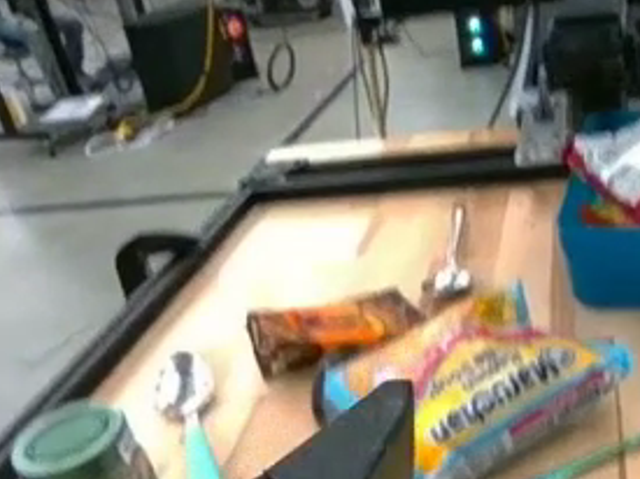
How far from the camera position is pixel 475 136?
0.882 metres

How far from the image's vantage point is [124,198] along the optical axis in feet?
12.487

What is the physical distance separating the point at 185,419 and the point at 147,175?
11.938 feet

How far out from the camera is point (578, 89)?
68.3 centimetres

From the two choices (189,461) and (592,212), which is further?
(592,212)

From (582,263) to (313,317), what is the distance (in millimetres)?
194

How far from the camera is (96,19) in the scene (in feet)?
18.486

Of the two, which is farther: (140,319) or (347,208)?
(347,208)

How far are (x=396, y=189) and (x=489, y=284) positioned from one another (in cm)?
23.2

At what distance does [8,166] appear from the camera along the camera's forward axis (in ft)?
15.507

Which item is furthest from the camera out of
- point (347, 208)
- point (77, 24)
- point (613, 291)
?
point (77, 24)

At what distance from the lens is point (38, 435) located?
33.2 cm

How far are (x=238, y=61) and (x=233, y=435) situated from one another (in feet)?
16.466

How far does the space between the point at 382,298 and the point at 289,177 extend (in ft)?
0.988

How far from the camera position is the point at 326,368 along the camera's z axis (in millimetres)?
483

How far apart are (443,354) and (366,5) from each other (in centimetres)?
95.6

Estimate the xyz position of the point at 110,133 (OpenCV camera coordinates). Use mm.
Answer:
(-1226, -632, 4898)

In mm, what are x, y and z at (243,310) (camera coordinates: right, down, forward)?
(-59, 58, 627)

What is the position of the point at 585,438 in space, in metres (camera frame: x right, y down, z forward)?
(0.146, 0.111, 0.396)

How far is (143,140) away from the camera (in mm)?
4644

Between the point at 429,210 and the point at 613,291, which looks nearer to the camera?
the point at 613,291

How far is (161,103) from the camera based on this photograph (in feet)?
16.242

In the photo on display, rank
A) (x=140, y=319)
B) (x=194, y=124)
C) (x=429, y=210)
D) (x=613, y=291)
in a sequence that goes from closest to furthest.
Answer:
(x=613, y=291), (x=140, y=319), (x=429, y=210), (x=194, y=124)
